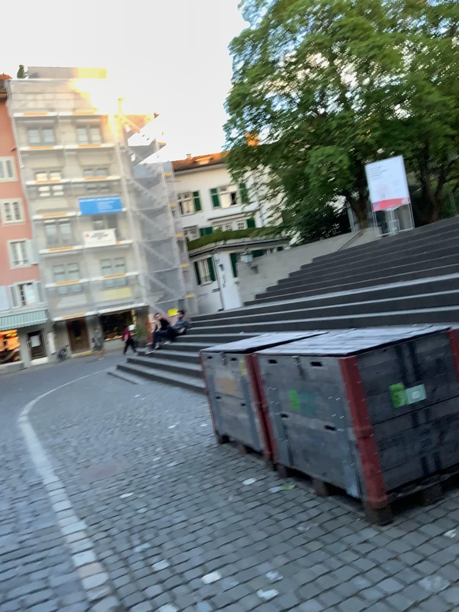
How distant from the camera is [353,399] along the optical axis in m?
2.83

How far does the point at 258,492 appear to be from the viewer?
140 inches

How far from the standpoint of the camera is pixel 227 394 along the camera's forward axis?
4.64 m

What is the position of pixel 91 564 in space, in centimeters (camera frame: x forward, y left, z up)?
(296, 80, -154)

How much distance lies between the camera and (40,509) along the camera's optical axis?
402cm

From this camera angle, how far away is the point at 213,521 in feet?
10.5

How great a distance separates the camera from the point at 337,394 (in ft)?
9.75

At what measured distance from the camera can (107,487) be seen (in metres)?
4.28

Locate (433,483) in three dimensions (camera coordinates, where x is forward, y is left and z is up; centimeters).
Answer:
(295, -119, -107)

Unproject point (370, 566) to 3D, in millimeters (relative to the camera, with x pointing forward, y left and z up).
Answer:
(2371, -664, -1248)

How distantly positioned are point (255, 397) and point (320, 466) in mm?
873

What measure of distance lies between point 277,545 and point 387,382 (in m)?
1.07

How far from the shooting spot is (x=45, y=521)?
3754 mm

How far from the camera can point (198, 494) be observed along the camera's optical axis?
3721 millimetres

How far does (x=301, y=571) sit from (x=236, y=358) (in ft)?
6.86
